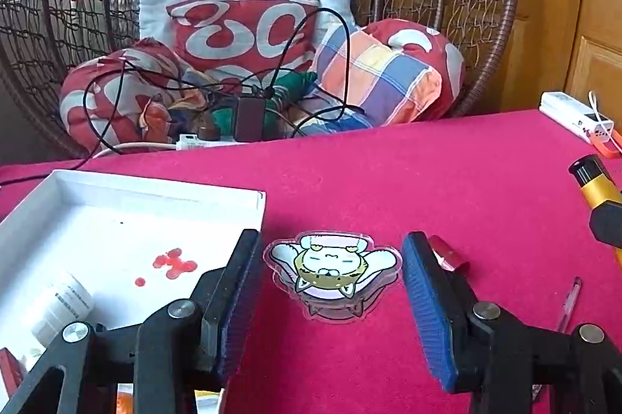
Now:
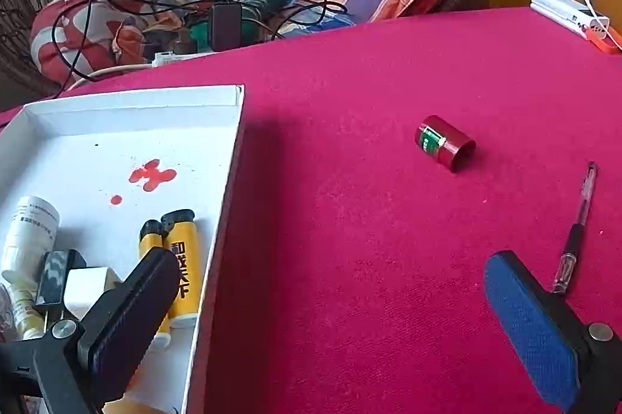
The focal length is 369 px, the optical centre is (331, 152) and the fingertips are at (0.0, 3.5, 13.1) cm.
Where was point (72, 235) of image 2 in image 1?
[98, 309]
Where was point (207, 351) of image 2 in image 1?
out of view
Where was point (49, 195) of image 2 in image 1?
[76, 268]
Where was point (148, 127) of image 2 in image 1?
[171, 215]
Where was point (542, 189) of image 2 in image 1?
[526, 303]
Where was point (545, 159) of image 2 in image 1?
[533, 273]
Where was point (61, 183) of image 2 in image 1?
[88, 255]
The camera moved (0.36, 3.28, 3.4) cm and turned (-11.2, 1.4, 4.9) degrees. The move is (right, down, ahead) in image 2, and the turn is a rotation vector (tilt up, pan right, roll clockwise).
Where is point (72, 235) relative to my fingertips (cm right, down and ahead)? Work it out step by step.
Same point in image 1: (98, 309)
Lens distortion: too large to triangulate
Depth by eye ≈ 21.7 cm
Right of the camera ≈ -19.0 cm
Down from the camera ≈ 6.1 cm
From the fingertips = (right, down, depth) − fingertips = (-19.0, 6.1, 21.7) − (0.0, 3.5, 13.1) = (-19.0, 2.6, 8.6) cm
Between the fingers? no
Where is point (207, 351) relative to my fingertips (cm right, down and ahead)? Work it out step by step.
Same point in image 1: out of view, so can't triangulate
Depth by eye ≈ 15.7 cm
Right of the camera ≈ -6.2 cm
Down from the camera ≈ 9.9 cm
From the fingertips = (right, down, depth) − fingertips = (-6.2, 9.9, 15.7) − (0.0, 3.5, 13.1) = (-6.2, 6.4, 2.6) cm
Between the fingers? no
